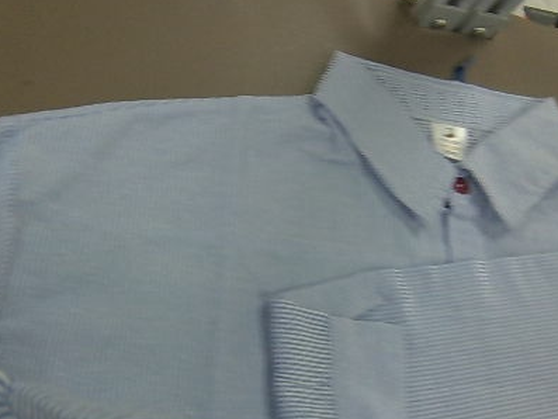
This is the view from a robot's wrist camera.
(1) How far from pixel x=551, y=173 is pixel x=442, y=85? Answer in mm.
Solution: They're about 106 millimeters apart.
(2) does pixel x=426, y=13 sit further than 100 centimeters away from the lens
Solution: no
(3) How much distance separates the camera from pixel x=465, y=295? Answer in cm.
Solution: 42.8 centimeters, roughly.
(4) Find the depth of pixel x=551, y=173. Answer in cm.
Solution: Maybe 50.1 centimeters.
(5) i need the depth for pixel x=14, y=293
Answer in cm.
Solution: Roughly 31.9 centimeters.
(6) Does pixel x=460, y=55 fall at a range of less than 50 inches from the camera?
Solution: yes
